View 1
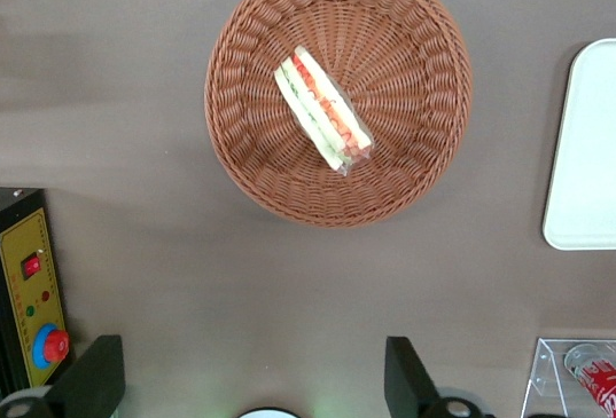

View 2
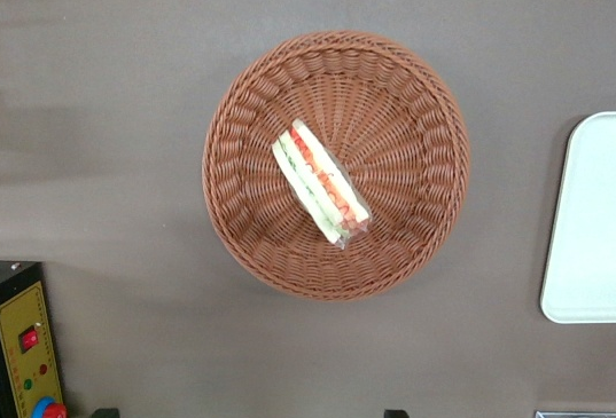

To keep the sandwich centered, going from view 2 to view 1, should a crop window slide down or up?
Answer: up
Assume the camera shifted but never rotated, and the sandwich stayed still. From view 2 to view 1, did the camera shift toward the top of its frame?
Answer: no
